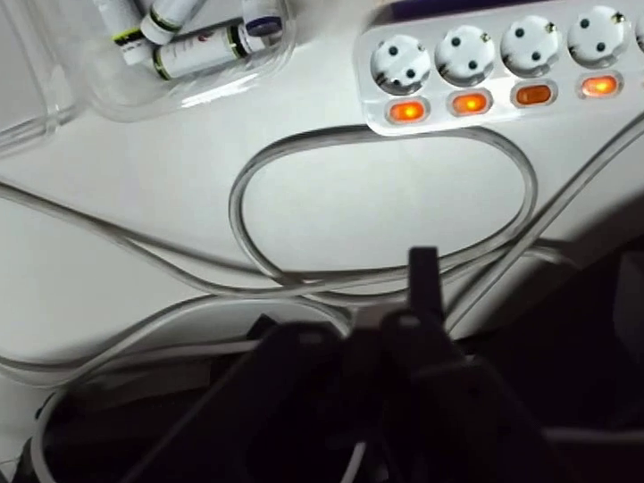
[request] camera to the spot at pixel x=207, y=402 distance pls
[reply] From the lens, the spot at pixel x=207, y=402 is about 10.4 centimeters away.
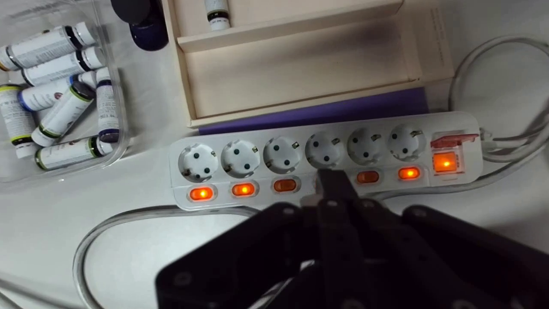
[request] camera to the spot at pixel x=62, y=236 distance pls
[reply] From the lens, the spot at pixel x=62, y=236 is about 34.1 centimeters away.
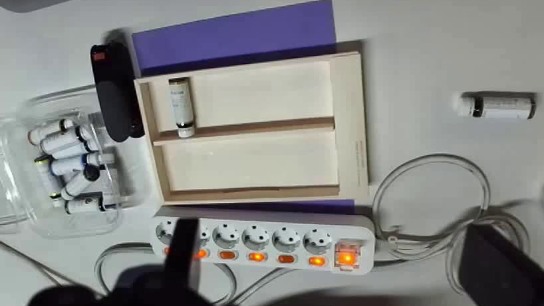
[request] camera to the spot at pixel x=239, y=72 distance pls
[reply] From the lens, the spot at pixel x=239, y=72 is about 62.6 centimeters away.
